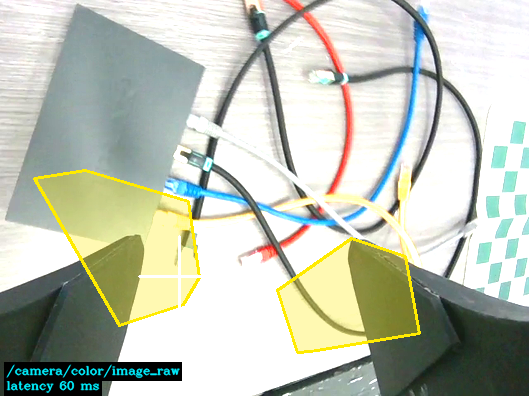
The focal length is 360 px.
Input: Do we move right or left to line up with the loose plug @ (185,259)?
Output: left
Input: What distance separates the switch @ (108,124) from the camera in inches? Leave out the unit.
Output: 10.4
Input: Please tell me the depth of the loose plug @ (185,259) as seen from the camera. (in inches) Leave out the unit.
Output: 12.7
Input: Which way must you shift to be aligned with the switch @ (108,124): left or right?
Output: left
